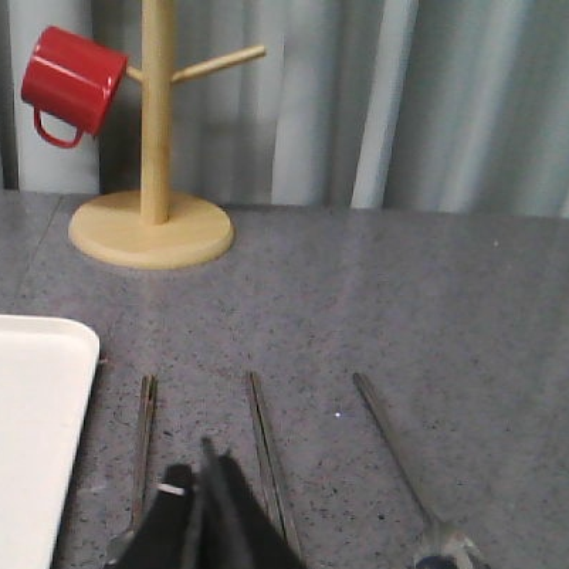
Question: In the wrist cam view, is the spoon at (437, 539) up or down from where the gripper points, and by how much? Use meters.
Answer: 0.153 metres down

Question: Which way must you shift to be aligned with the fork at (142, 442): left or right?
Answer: left

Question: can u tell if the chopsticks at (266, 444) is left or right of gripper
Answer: right

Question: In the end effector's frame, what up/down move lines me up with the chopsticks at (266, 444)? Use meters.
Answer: 0.135 metres down

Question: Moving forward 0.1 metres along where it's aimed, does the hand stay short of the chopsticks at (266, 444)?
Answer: yep

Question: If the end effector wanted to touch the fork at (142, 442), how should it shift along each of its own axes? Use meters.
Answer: 0.033 metres left, 0.133 metres down and 0.253 metres forward

